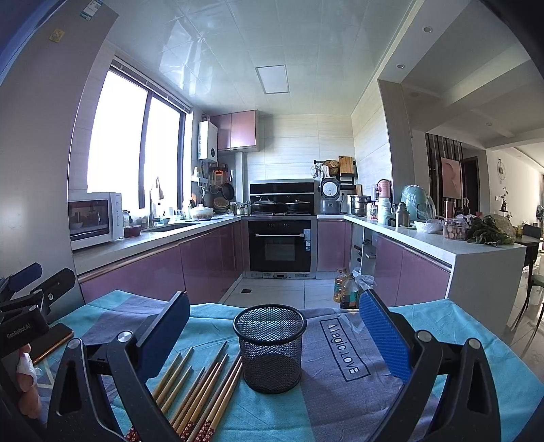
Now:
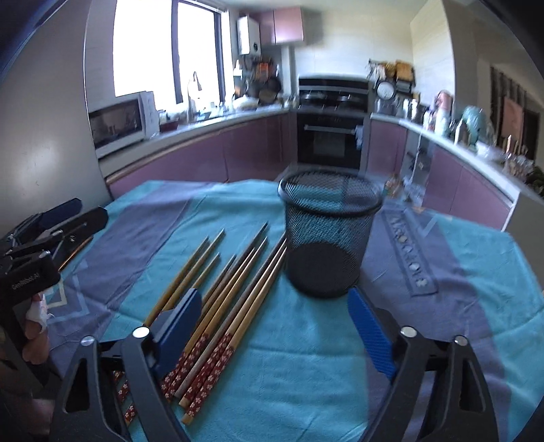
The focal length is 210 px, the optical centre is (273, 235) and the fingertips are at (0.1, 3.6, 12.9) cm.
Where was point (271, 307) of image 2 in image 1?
[236, 402]
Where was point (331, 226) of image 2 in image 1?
[273, 348]
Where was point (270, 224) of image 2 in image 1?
[228, 342]
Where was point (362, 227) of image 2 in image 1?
[295, 345]
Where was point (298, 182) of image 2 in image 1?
[246, 318]
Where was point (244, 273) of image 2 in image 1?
[213, 381]
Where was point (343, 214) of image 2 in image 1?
[280, 340]
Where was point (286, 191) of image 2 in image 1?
[238, 327]
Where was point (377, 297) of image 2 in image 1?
[317, 388]
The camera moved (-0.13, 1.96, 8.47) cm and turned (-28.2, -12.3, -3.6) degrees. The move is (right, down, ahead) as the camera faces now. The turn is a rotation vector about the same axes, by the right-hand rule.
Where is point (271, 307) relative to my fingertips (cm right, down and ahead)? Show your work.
Same point in image 1: (236, 402)
Lens distortion: too large to triangulate
Estimated depth ≈ 18.0 cm
Right of the camera ≈ -0.2 cm
Down from the camera ≈ 6.4 cm
Offset = (right, down, depth) − fingertips = (-0.2, 6.4, 18.0) − (0.1, 3.6, 12.9) = (-0.3, 2.8, 5.1) cm
Between the fingers? no
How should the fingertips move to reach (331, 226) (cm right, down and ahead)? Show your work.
Same point in image 1: (273, 348)
Lens distortion: too large to triangulate
Estimated depth ≈ 13.8 cm
Right of the camera = (x − centre x) × depth / focal length = (331 − 273) × 13.8 / 210 = 3.8 cm
Down from the camera = (y − centre y) × depth / focal length = (226 − 235) × 13.8 / 210 = -0.6 cm
Offset = (right, down, depth) − fingertips = (3.8, -0.6, 13.8) − (0.1, 3.6, 12.9) = (3.7, -4.2, 0.9) cm
Between the fingers? no
